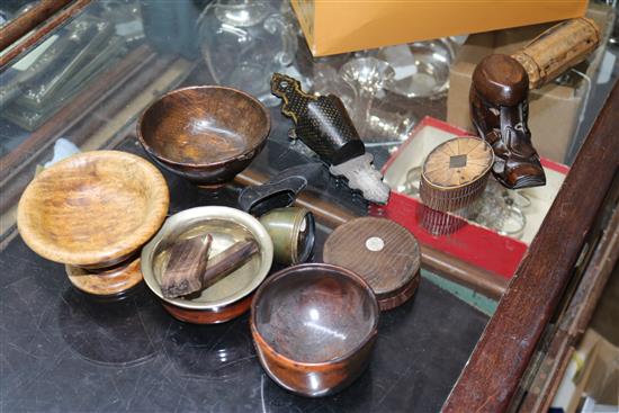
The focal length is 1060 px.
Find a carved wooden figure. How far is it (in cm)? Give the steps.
Location: (512, 97)
Opposite edges: (494, 173), (562, 23)
Apparent span = sqrt((562 - 494)^2 + (173 - 23)^2) = 165 px
True span: about 14.7 cm
Depth = focal length * true span / apparent span = 1060 * 14.7 / 165 = 94.4 cm
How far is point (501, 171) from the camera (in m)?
0.938
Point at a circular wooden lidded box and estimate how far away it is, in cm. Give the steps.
Location: (377, 257)
Opposite edges: (337, 227), (416, 287)
Apparent span = sqrt((416 - 337)^2 + (287 - 227)^2) = 99 px
True span: about 8.5 cm
Depth = focal length * true span / apparent span = 1060 * 8.5 / 99 = 91.0 cm
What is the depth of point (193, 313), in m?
0.867
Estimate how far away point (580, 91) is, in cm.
105.3
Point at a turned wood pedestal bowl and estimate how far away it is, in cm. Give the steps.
Location: (95, 217)
Opposite edges: (35, 251), (163, 178)
Apparent span = sqrt((163 - 35)^2 + (251 - 178)^2) = 147 px
True span: about 12.7 cm
Depth = focal length * true span / apparent span = 1060 * 12.7 / 147 = 91.6 cm
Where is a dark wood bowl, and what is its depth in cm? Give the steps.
Location: (314, 328)
Opposite edges: (306, 395), (322, 263)
Apparent span = sqrt((322 - 306)^2 + (395 - 263)^2) = 133 px
True span: about 10.6 cm
Depth = focal length * true span / apparent span = 1060 * 10.6 / 133 = 84.5 cm
